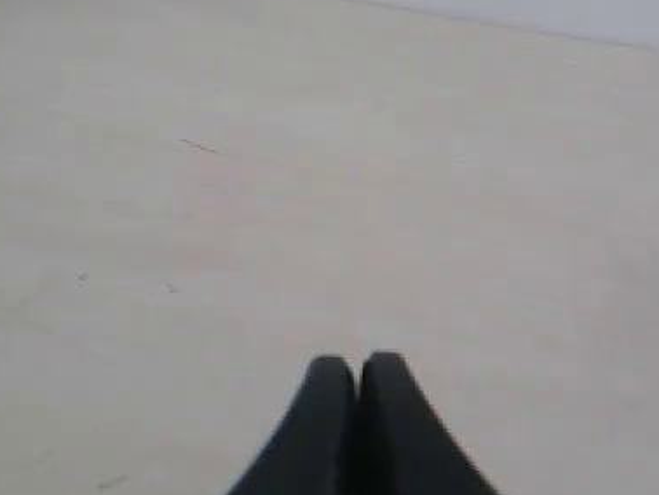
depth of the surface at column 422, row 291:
393mm
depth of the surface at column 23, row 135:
453mm
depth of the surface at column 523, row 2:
639mm
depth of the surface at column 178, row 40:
557mm
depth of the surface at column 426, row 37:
607mm
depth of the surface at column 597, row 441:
337mm
